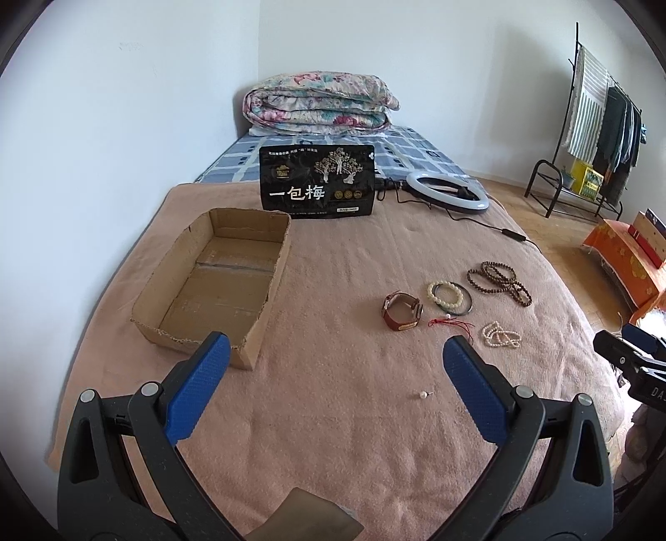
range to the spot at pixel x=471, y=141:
160 centimetres
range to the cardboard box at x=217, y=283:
37 centimetres
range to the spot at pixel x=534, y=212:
145 centimetres
